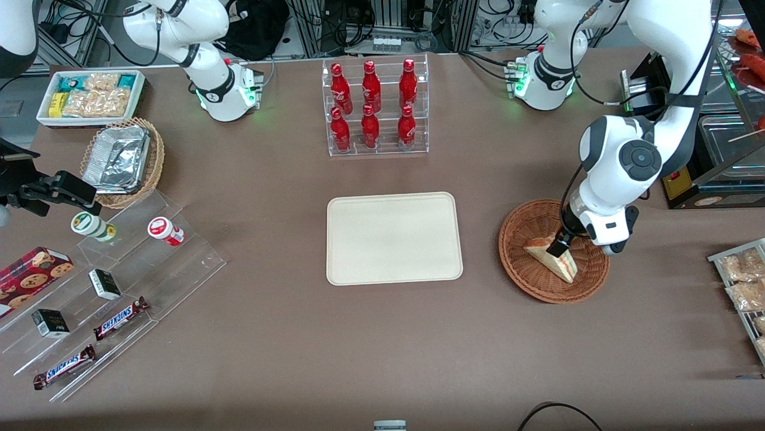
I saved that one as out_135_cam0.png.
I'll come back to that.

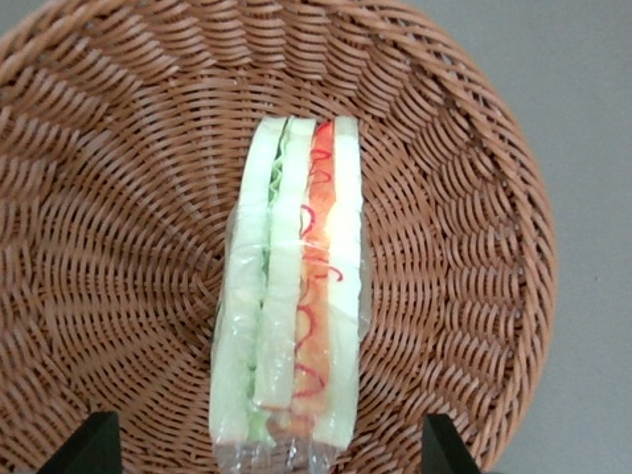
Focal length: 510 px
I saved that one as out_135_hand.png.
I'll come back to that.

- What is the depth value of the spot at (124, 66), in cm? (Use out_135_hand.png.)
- 24 cm
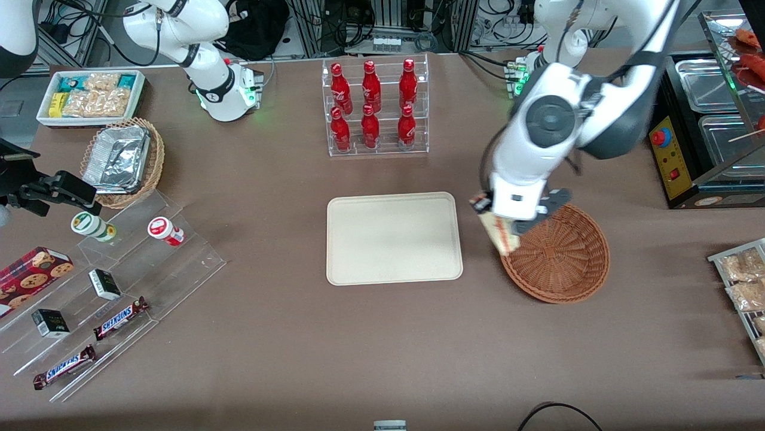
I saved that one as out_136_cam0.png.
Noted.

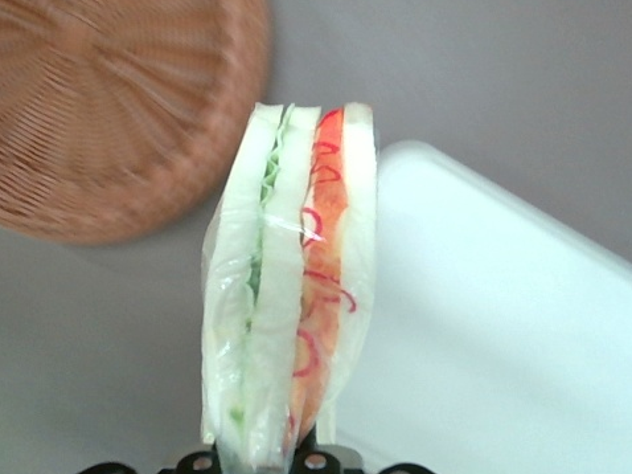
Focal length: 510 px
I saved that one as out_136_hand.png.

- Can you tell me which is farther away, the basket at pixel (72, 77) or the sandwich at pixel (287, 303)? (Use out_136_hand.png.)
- the basket
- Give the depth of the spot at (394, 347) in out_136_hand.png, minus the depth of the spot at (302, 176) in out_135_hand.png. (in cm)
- 22 cm
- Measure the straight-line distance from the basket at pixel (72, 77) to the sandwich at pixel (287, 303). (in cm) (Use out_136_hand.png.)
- 34 cm
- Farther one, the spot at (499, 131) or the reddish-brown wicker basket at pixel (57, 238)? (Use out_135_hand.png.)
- the reddish-brown wicker basket at pixel (57, 238)
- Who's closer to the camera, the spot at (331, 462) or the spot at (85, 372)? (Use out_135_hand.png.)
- the spot at (331, 462)
